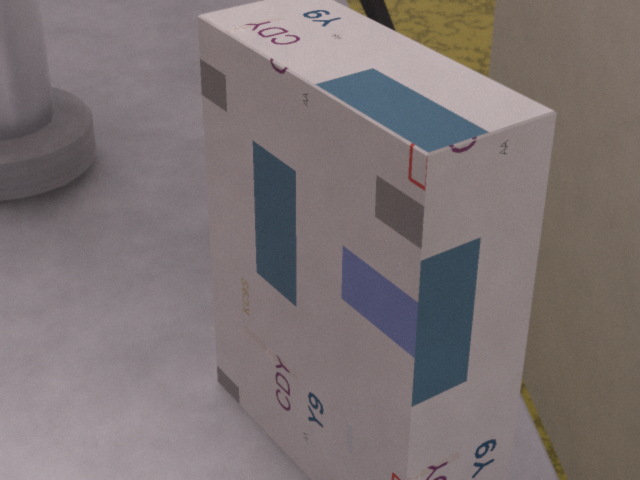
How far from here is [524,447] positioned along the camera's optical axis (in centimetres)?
54.3

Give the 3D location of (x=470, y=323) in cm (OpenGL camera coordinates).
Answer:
(5.8, -3.2, -42.3)

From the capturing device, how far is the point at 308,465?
1.705 feet

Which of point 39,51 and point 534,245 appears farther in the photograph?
point 39,51

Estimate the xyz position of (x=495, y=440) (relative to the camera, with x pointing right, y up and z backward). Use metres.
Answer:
(0.075, -0.086, -0.471)

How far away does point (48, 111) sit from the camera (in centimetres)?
76.2

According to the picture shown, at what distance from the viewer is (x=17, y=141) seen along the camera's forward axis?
2.435ft

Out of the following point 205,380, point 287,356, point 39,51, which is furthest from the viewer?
point 39,51

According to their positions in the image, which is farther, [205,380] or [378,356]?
[205,380]

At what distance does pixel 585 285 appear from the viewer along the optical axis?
4.318ft

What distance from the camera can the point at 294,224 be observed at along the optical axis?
1.507 feet

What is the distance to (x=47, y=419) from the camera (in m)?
0.558

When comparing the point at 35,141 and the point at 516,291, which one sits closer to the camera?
the point at 516,291

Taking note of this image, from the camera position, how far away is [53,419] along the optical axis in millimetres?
558

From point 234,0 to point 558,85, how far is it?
18.76 inches

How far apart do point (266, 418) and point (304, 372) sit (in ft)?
0.202

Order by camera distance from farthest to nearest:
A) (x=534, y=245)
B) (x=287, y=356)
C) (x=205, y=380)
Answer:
1. (x=205, y=380)
2. (x=287, y=356)
3. (x=534, y=245)

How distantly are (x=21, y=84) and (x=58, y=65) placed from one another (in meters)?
0.214

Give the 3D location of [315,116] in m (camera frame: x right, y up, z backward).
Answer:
(-0.002, 0.047, -0.419)

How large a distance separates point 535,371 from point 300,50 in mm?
1164

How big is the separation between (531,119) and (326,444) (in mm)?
186

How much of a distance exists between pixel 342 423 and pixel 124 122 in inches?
17.20

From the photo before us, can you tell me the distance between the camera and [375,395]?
0.446 m
